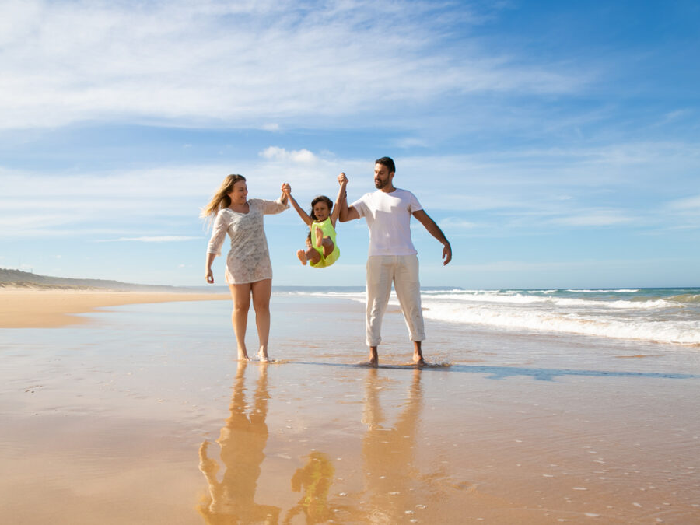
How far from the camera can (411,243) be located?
5450 mm

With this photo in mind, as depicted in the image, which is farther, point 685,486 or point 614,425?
point 614,425

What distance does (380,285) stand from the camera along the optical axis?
5405 millimetres

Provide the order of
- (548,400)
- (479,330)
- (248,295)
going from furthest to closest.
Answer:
(479,330), (248,295), (548,400)

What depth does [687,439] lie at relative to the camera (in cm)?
292

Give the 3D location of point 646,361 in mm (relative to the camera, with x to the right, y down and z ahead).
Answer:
(3084, 1029, 5865)

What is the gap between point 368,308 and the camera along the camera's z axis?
18.1ft

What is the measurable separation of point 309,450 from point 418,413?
1009 mm

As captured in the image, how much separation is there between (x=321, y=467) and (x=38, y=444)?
4.50ft

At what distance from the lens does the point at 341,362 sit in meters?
5.60

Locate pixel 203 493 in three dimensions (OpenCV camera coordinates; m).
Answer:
(-0.55, 0.87, 2.05)

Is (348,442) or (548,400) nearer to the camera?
(348,442)

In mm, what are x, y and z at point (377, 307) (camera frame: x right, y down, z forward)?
(271, 447, 5455)

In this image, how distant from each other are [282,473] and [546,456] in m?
1.22

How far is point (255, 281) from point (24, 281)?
5352cm

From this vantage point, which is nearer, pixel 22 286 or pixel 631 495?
pixel 631 495

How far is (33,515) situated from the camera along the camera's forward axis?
5.97 feet

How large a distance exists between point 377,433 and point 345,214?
286 cm

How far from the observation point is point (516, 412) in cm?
344

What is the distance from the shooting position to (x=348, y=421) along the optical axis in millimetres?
3145

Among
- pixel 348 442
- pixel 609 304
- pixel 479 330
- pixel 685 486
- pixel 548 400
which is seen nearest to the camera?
pixel 685 486

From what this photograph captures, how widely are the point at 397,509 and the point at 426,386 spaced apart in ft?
7.72

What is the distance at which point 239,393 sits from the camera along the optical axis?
3860 mm
